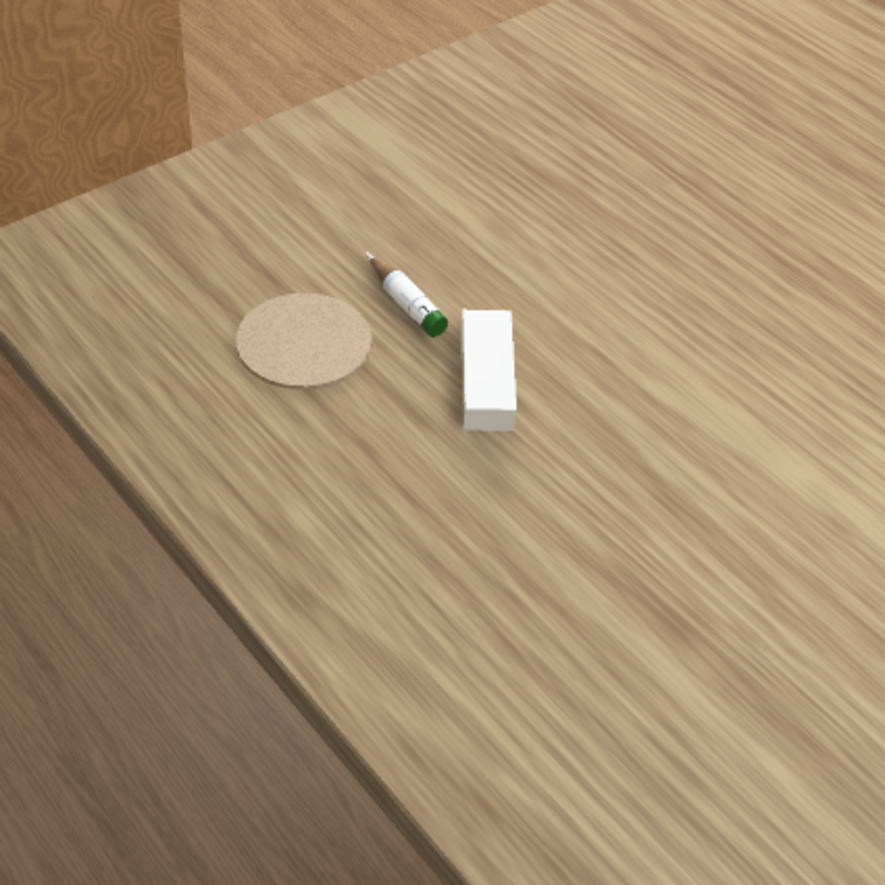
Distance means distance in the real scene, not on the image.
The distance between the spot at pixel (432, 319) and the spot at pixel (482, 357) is 5.6 centimeters.
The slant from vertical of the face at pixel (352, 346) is 90°.
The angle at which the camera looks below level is 47°.
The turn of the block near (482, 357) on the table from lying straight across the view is 90°.
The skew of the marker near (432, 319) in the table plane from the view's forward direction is 37°.
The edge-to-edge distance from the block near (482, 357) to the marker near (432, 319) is 1.0 centimeters.
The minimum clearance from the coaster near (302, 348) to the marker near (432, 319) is 2.9 centimeters.
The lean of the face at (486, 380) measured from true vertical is 90°.
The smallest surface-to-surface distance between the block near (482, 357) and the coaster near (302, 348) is 6.6 centimeters.
